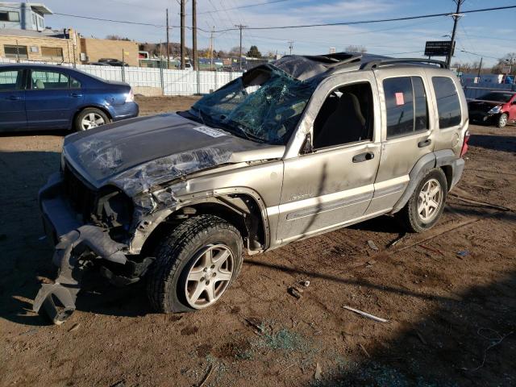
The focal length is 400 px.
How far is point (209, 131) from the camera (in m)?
3.594
